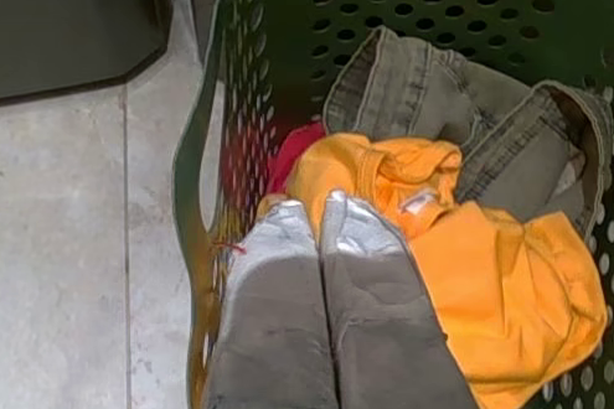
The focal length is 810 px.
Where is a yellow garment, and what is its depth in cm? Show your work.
Pixel: (509, 273)
Endpoints: (359, 135), (571, 367)
Size in pixels = √((571 - 359)² + (367 - 135)²) = 314 px
Physical size ≈ 20.3 cm
Distance = focal length · physical size / size in pixels = 810 · 20.3 / 314 = 52.4 cm
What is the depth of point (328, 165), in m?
0.508
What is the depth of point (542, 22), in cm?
56.3
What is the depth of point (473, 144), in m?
0.575
